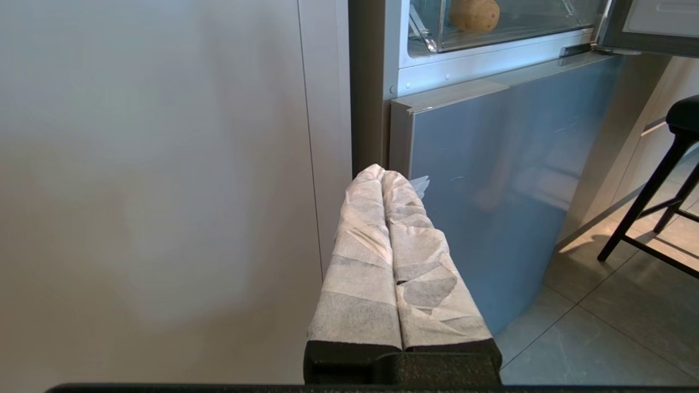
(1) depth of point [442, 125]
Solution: Around 492 millimetres.
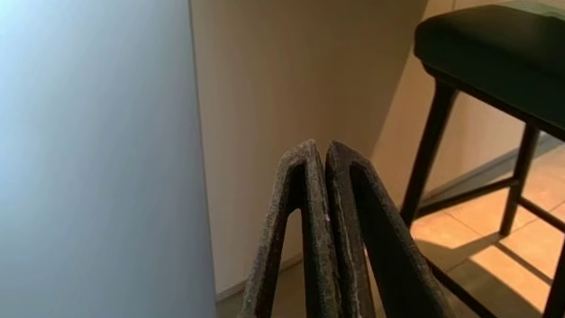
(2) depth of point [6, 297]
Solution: Around 791 millimetres.
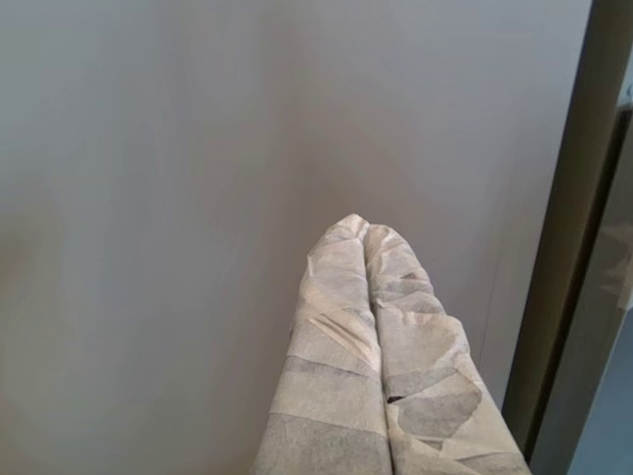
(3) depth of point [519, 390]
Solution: Around 719 millimetres.
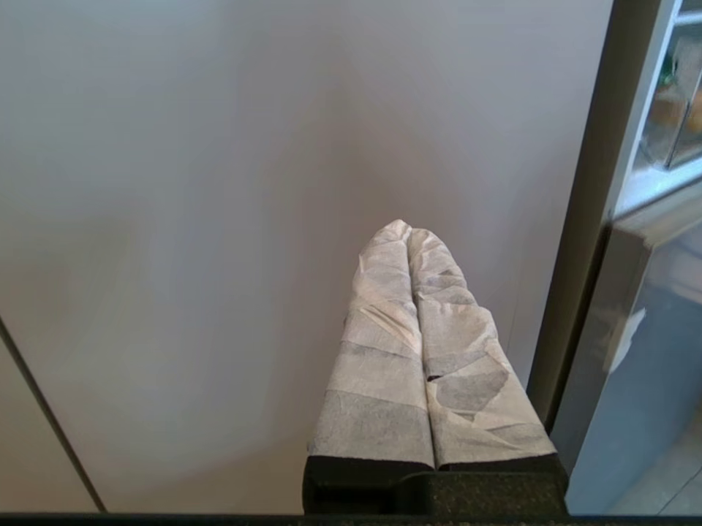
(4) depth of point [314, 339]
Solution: Around 396 millimetres.
